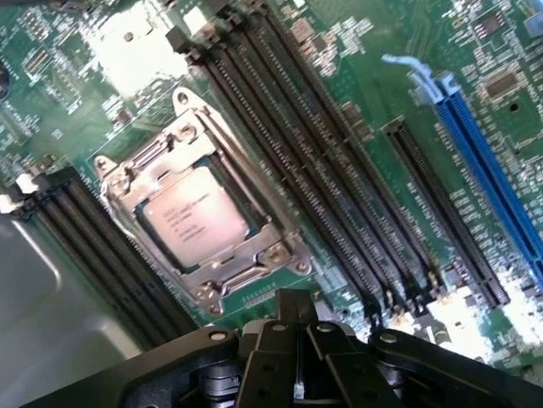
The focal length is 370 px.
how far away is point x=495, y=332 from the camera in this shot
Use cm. 17.3 cm
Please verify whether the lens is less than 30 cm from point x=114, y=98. yes
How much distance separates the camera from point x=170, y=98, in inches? 6.5 in
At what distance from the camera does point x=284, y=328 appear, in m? 0.111 m
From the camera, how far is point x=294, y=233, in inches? 6.8 in
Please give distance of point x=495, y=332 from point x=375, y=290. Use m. 0.059 m
